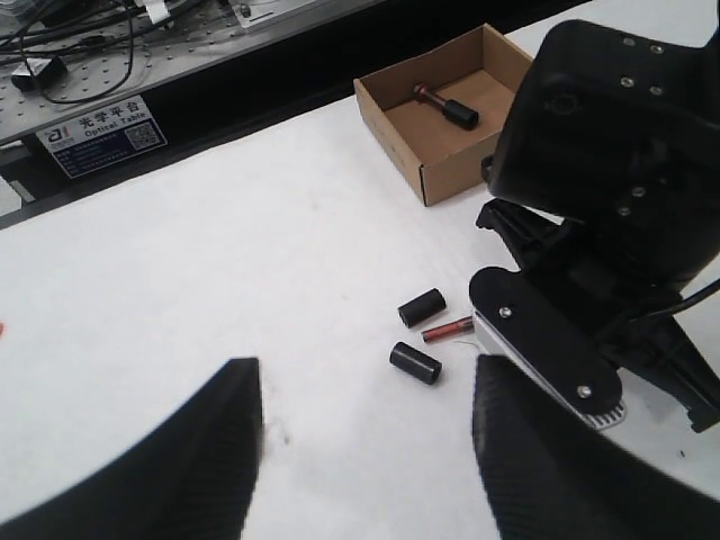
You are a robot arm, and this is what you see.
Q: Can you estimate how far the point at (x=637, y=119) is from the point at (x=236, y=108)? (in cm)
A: ~53.2 cm
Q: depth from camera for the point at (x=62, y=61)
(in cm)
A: It's about 65.5 cm away.
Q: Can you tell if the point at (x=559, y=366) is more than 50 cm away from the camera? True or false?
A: false
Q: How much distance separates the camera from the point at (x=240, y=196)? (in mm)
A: Around 539 mm.
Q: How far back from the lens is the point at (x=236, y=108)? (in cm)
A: Maybe 64.6 cm.
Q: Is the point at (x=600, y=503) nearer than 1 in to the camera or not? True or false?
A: false
